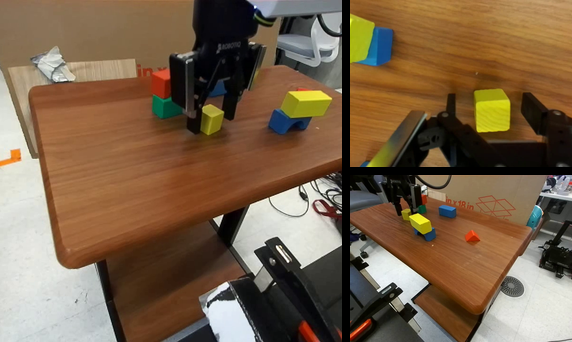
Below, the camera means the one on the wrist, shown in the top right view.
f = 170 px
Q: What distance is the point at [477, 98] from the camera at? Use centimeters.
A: 14.8 cm
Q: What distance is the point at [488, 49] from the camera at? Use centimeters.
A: 15.8 cm
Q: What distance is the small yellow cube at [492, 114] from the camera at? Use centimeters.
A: 14.4 cm
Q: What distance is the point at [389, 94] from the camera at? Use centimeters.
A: 17.2 cm
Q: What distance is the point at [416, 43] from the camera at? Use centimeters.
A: 15.8 cm
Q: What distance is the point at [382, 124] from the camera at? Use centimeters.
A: 18.2 cm
